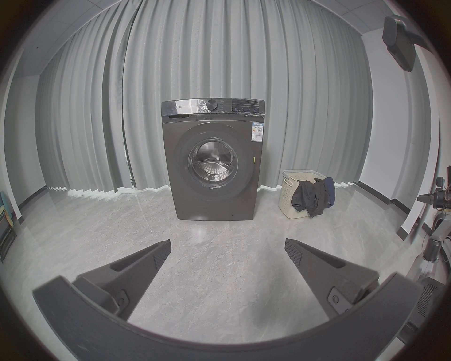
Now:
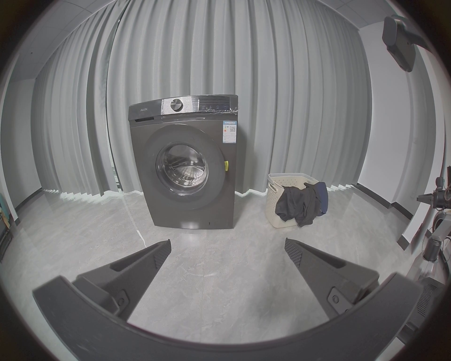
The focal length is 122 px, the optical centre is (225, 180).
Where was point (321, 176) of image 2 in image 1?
[326, 174]
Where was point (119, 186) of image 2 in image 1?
[133, 183]
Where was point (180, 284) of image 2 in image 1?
[213, 271]
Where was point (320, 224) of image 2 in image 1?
[327, 216]
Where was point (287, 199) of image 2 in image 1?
[302, 191]
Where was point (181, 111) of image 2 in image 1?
[216, 111]
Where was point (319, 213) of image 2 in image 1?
[327, 205]
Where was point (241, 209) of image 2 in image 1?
[258, 202]
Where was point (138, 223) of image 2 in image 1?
[159, 217]
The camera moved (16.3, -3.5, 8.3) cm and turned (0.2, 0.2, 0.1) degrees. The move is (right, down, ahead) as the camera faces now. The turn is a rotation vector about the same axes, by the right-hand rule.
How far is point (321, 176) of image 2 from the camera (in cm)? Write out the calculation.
In image 1: (326, 174)
Lens distortion: too large to triangulate
Estimated depth ≈ 132.8 cm
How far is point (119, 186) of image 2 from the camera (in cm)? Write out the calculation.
In image 1: (133, 183)
Lens distortion: too large to triangulate
Estimated depth ≈ 119.7 cm
